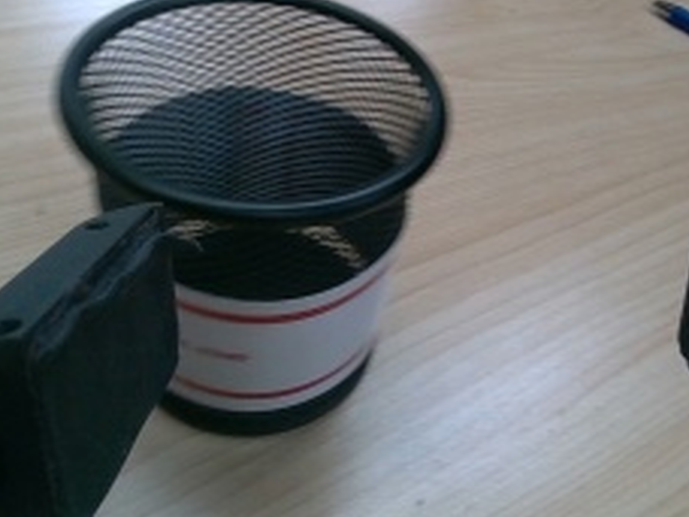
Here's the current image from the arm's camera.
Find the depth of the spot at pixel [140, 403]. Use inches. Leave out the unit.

3.5

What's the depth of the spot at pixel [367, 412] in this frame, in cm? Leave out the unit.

21.4

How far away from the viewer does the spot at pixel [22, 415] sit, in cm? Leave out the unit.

6.9

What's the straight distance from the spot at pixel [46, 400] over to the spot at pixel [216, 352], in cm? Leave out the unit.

10.2

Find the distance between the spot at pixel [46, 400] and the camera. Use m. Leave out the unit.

0.069

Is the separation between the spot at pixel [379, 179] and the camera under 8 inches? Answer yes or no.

Yes.

